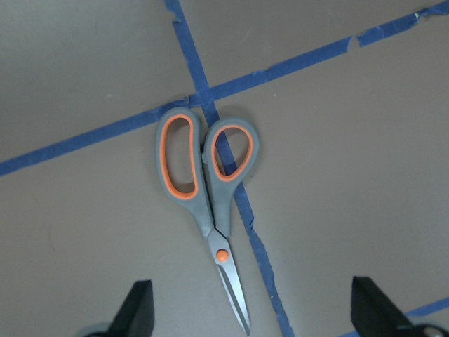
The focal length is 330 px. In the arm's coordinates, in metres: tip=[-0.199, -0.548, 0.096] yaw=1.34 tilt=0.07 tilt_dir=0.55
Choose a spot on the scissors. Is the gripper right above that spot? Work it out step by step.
Scissors: pixel (201, 203)
Spot straight below the gripper: (234, 219)
Offset right in the image ≈ -0.025 m
Offset up in the image ≈ 0.017 m
Image right, in the arm's axes = (cos(yaw), sin(yaw)) = (cos(1.34), sin(1.34)) = (0.229, 0.973)
Image up, in the arm's axes = (-sin(yaw), cos(yaw)) = (-0.973, 0.229)
Move = offset right × image right + offset up × image up = -0.025 × (0.229, 0.973) + 0.017 × (-0.973, 0.229) = (-0.022, -0.020) m
Target = tip + move = (-0.199, -0.548) + (-0.022, -0.020) = (-0.221, -0.568) m
Length of the move = √((-0.022)² + (-0.020)²) = 0.030 m
Lined up (within 0.02 m)? 0.030 ≥ 0.02, so no
